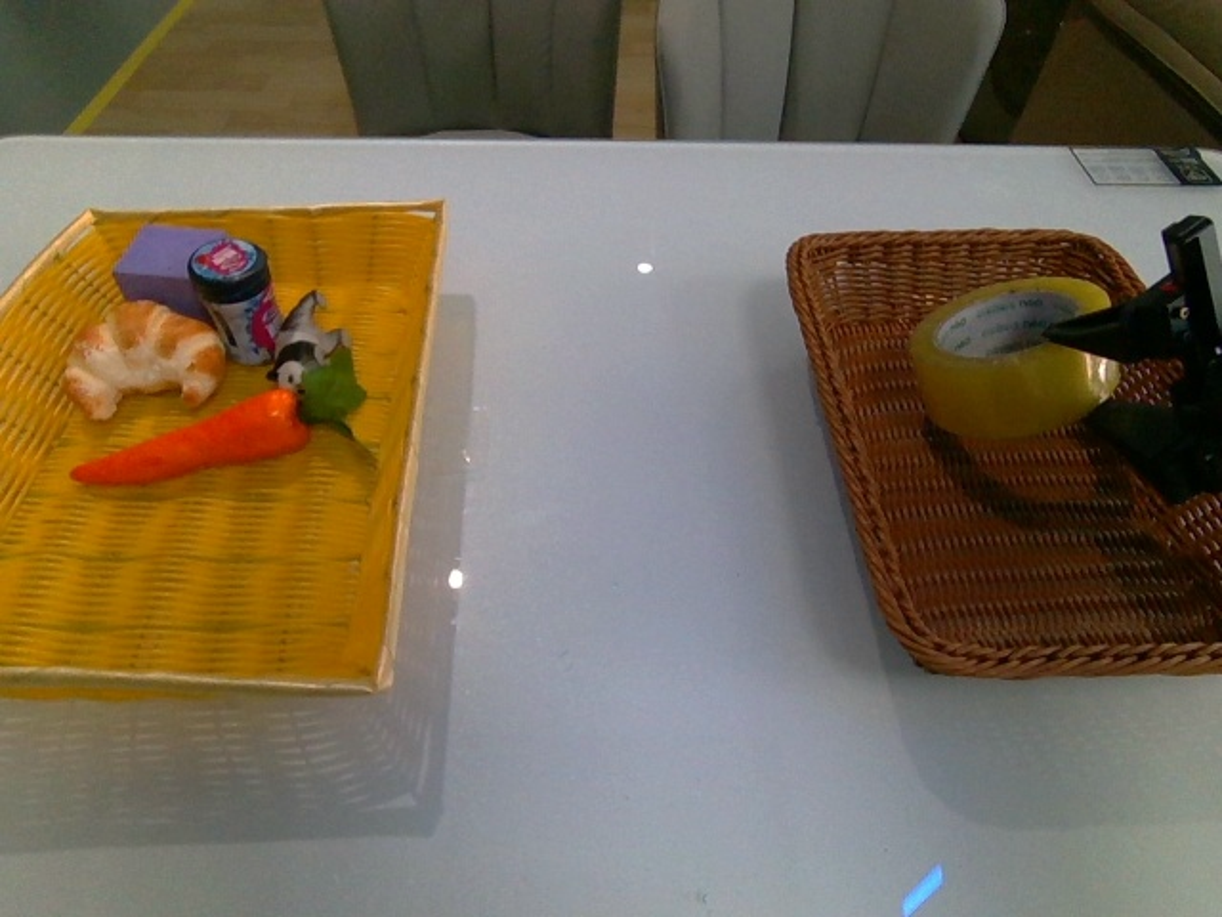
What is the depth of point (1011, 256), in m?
0.58
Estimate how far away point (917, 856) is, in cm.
38.1
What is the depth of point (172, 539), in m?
0.47
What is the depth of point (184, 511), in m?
0.48
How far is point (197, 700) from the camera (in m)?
0.41
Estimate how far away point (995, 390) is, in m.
0.43
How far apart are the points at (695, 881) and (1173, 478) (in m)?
0.32
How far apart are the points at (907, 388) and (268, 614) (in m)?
0.45
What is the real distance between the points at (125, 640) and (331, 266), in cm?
32.1
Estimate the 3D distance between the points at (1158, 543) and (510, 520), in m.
0.41
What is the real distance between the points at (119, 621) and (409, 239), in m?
0.34
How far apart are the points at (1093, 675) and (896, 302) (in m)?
0.33
